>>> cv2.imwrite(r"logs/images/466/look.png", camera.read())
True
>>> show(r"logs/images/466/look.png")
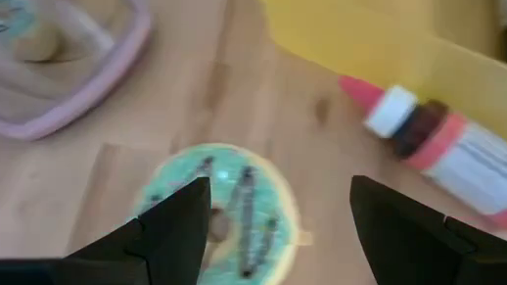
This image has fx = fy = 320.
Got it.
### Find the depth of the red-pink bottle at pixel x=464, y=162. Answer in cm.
The camera is 15.2 centimetres from the red-pink bottle at pixel x=464, y=162.

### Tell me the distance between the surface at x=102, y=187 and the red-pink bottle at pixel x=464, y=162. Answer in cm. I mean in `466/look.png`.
My estimate is 19.4 centimetres.

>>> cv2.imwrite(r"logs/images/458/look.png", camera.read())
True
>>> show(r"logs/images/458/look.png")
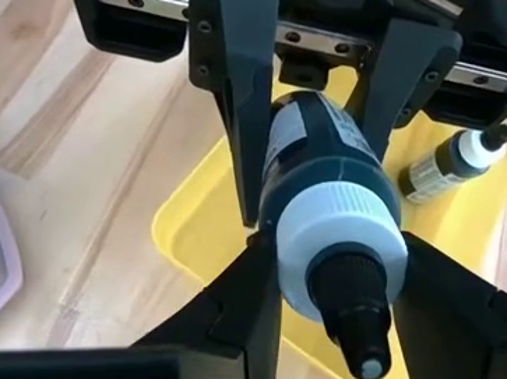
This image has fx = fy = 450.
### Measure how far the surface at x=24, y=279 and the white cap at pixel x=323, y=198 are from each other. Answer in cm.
~26.9 centimetres

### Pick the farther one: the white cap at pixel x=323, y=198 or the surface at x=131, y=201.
The surface at x=131, y=201 is the farther one.

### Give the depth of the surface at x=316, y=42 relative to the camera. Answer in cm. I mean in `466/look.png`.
I'd estimate 17.8 centimetres.

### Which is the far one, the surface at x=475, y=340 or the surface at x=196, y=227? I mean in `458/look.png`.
The surface at x=196, y=227 is farther.

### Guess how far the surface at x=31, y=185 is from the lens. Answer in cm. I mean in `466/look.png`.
I'd say 19.0 centimetres.

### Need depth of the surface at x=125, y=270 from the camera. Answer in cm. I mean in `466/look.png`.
Roughly 5.1 centimetres from the viewpoint.

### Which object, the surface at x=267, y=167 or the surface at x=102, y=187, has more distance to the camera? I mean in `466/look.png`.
The farther one is the surface at x=102, y=187.

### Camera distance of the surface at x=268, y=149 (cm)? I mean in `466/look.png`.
I'd estimate 18.7 centimetres.

